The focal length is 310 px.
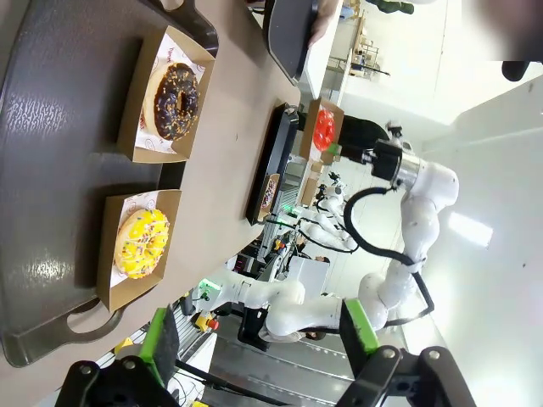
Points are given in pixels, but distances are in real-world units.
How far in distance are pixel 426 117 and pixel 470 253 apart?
2.19 m

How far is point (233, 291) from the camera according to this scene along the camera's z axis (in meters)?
1.11

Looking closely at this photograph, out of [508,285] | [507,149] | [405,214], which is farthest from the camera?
[507,149]

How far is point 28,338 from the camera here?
8.78 inches

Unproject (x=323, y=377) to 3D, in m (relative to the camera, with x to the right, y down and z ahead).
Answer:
(0.747, 2.184, 3.548)

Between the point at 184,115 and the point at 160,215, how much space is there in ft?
0.44

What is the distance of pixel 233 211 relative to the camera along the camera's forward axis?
0.83 metres

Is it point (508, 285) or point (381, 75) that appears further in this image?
point (381, 75)

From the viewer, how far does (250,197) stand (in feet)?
3.05

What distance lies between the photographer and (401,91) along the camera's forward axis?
3902 mm

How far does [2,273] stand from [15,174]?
0.09 metres

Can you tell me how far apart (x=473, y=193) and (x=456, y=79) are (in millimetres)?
1969

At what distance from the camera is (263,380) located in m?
3.35

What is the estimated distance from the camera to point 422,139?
436.2cm

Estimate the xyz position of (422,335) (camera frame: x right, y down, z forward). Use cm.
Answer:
(175.1, 141.2, 295.6)

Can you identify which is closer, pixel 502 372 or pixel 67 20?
pixel 67 20

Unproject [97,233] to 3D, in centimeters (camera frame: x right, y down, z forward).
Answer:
(-19.4, 2.7, 31.6)

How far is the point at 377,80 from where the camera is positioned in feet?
13.07

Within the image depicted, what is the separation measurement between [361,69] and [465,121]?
1.66 m

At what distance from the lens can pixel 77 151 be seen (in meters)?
0.25

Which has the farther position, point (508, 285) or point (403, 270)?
point (508, 285)

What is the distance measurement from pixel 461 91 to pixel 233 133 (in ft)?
14.39

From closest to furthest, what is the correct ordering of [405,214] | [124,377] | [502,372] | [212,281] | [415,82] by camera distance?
1. [124,377]
2. [405,214]
3. [212,281]
4. [502,372]
5. [415,82]
